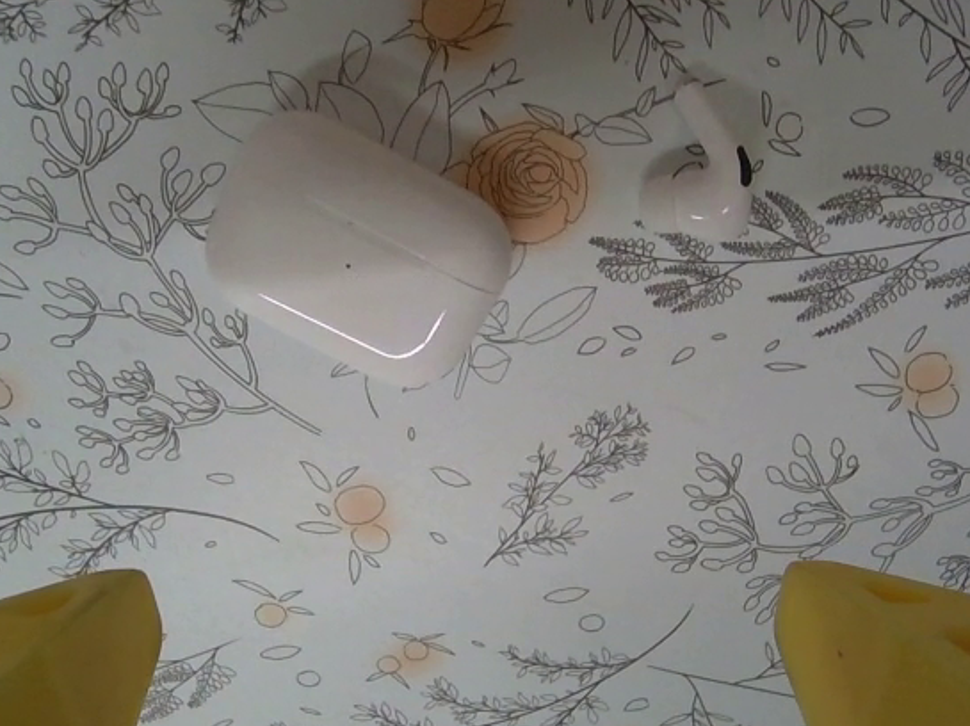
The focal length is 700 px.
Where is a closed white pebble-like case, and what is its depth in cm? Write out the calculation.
Position in the image: (356, 244)
Edge pixels: (222, 179), (485, 319)
Size in the image = sqrt((485 - 222)^2 + (319 - 179)^2) = 298 px
Physical size ≈ 6.0 cm
Depth = focal length * physical size / size in the image = 700 * 6.0 / 298 = 14.1 cm
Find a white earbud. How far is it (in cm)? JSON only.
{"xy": [696, 173], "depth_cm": 14.4}
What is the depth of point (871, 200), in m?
0.150
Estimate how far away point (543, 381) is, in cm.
16.4
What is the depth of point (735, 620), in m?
0.182
